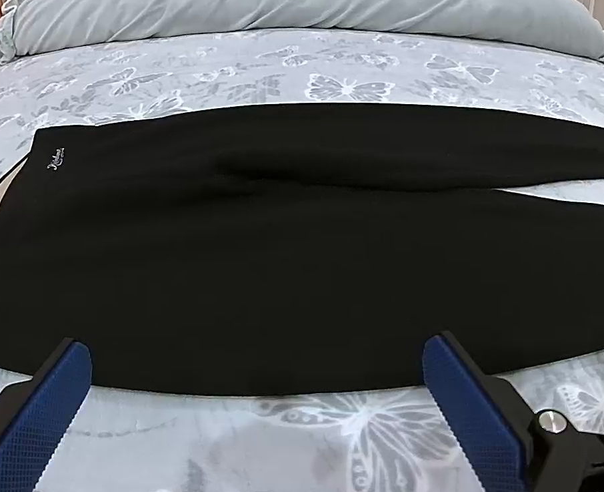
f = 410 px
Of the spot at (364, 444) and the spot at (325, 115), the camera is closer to the spot at (364, 444).
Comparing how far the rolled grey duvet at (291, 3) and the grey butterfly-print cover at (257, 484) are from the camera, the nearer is the grey butterfly-print cover.
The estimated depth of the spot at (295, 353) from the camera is 237mm.
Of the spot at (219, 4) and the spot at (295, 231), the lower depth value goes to the spot at (295, 231).
